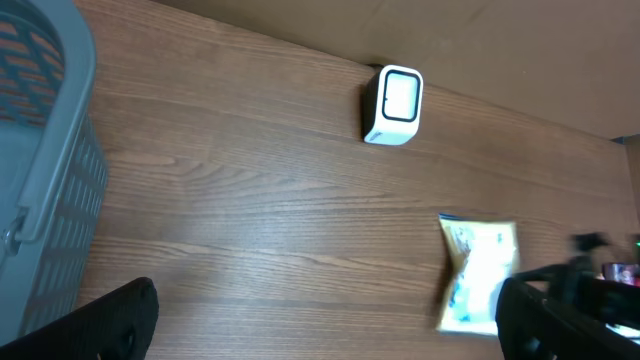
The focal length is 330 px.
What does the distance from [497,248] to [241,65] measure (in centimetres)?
61.5

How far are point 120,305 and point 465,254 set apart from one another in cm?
66.1

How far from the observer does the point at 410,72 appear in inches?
22.04

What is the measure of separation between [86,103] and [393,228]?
1.627ft

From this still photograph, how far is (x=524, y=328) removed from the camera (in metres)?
0.080

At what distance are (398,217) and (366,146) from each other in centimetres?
14.4

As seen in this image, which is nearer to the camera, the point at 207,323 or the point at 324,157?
the point at 207,323

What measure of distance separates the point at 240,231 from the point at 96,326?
43.2 cm

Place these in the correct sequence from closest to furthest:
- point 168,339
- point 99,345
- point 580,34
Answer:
point 99,345 < point 168,339 < point 580,34

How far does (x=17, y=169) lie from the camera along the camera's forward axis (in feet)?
1.343

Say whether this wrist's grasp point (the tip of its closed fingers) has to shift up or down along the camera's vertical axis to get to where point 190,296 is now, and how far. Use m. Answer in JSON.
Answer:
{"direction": "down", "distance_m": 0.127}

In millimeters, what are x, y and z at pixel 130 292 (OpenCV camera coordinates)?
(-49, 28, 82)

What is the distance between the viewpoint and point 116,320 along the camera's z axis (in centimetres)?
7.7

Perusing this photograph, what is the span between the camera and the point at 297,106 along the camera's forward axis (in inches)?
22.59

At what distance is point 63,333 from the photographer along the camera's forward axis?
0.066 metres

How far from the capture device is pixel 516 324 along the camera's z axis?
0.083m

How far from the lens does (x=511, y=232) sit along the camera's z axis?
0.693 m

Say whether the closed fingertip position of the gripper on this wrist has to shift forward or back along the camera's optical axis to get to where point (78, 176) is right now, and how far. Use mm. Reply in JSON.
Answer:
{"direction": "forward", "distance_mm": 203}

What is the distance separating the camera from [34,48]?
0.865 ft

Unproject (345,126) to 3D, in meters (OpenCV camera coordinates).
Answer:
(0.044, -0.101, 0.600)

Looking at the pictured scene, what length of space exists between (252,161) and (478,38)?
1.449ft

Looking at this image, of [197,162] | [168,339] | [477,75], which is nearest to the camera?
[168,339]

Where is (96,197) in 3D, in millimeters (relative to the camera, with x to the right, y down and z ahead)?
(-272, 20, 389)

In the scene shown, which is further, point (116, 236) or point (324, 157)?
point (324, 157)

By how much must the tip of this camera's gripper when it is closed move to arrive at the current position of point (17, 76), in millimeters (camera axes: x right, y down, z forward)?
(-287, -133, 209)

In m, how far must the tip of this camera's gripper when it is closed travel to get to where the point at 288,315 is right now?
0.436
